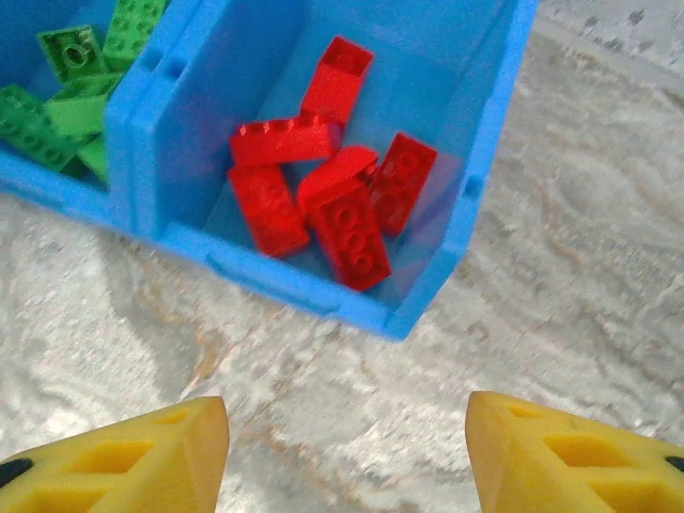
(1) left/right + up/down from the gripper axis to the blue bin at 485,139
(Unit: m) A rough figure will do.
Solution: 0.07 m to the right, then 0.04 m up.
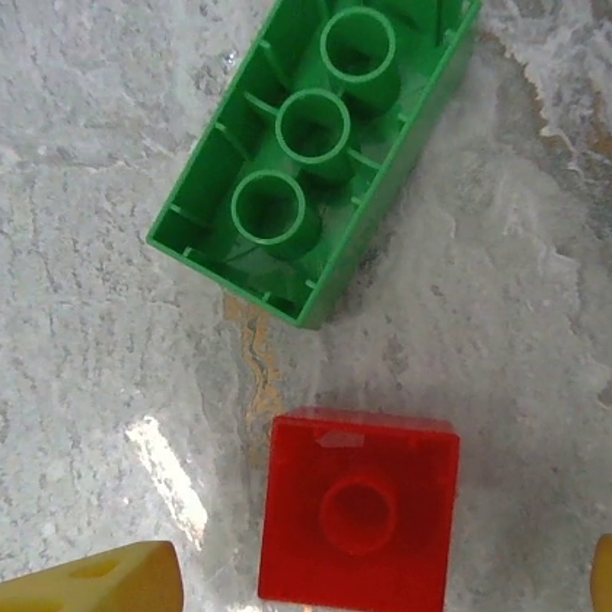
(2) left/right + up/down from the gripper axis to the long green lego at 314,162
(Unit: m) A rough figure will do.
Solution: 0.01 m to the left, then 0.06 m up.
